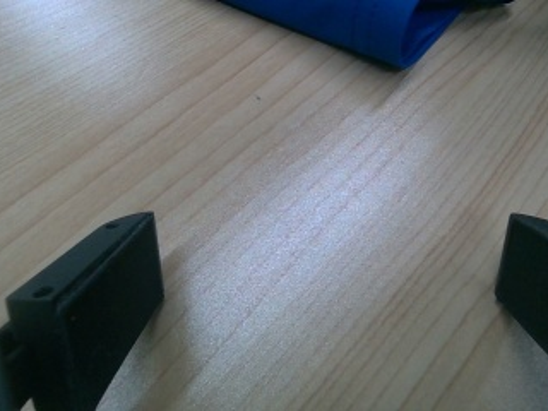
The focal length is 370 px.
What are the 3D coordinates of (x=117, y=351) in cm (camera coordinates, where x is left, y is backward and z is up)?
(3.0, -7.3, -2.8)

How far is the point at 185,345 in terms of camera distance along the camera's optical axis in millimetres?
95

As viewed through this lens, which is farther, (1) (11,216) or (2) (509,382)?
(1) (11,216)

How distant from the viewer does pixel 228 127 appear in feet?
0.413

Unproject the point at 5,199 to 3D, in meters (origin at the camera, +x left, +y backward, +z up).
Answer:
(0.081, -0.117, 0.002)

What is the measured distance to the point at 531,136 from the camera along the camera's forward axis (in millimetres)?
117

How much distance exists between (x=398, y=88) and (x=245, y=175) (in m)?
0.064

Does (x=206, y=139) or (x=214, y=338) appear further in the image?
(x=206, y=139)

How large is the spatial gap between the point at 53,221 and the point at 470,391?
121 millimetres

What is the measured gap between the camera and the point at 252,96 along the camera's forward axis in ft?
0.432

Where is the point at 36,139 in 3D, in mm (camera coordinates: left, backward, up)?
(79, -128, 22)

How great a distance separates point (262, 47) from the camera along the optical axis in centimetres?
14.3

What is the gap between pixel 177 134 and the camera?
0.126m

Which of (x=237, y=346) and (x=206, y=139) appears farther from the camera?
(x=206, y=139)

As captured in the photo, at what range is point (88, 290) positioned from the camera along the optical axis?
2.51 inches

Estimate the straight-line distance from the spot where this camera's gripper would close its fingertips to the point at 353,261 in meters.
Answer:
0.015

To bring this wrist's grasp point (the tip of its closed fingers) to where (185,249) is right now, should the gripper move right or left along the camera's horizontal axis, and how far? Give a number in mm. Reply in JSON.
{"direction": "left", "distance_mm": 41}

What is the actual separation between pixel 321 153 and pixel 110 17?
0.355 ft

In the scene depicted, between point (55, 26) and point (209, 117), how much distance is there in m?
0.083

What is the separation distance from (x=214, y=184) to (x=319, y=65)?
6.1 centimetres

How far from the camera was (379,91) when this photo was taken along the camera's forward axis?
13.0 cm

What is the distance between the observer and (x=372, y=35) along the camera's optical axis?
4.88 inches

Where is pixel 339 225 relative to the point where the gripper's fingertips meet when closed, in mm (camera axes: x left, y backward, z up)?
(-3, 6, 2)

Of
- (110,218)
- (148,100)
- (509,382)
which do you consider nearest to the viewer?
(509,382)

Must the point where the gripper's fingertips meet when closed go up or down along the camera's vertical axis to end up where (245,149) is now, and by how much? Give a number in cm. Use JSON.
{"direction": "up", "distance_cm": 2.6}

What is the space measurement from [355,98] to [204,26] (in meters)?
0.069

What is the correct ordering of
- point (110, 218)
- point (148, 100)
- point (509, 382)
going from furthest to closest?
1. point (148, 100)
2. point (110, 218)
3. point (509, 382)
